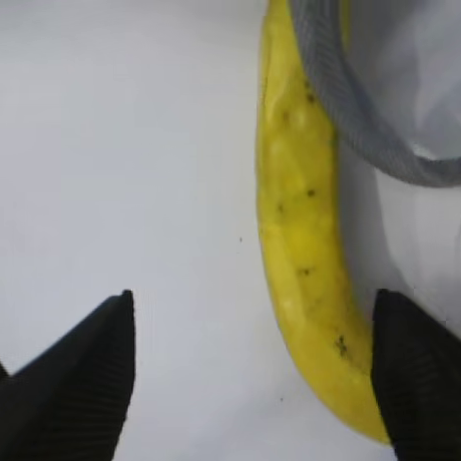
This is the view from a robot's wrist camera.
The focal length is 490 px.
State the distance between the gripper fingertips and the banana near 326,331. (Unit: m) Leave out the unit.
0.063
